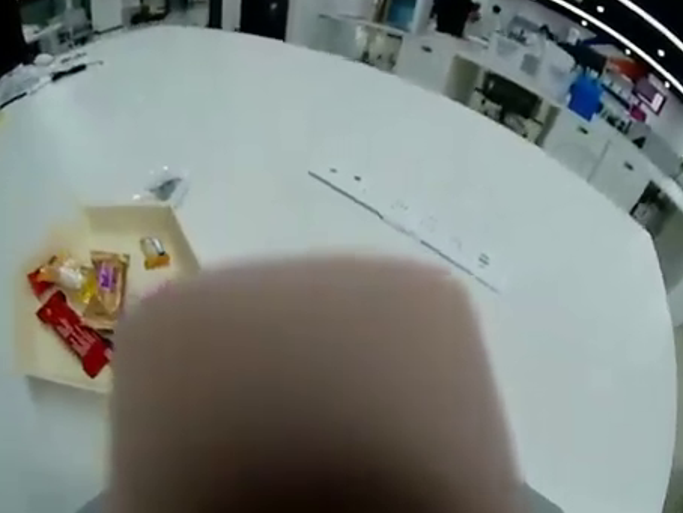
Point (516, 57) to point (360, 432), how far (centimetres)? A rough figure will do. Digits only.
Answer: 224
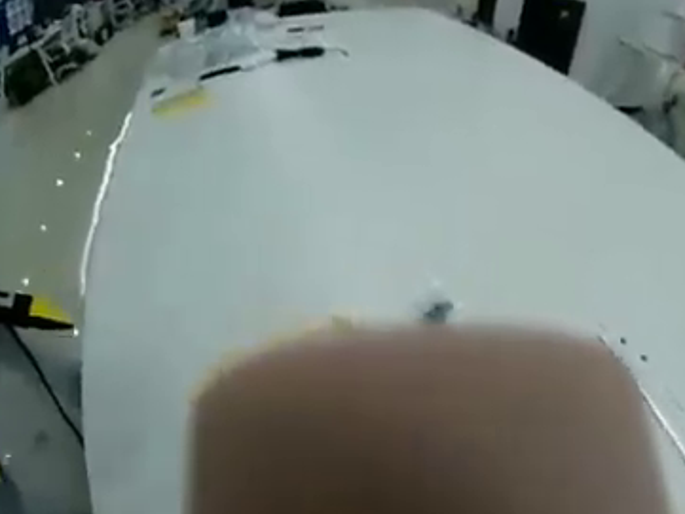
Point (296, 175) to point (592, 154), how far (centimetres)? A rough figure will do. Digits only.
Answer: 55
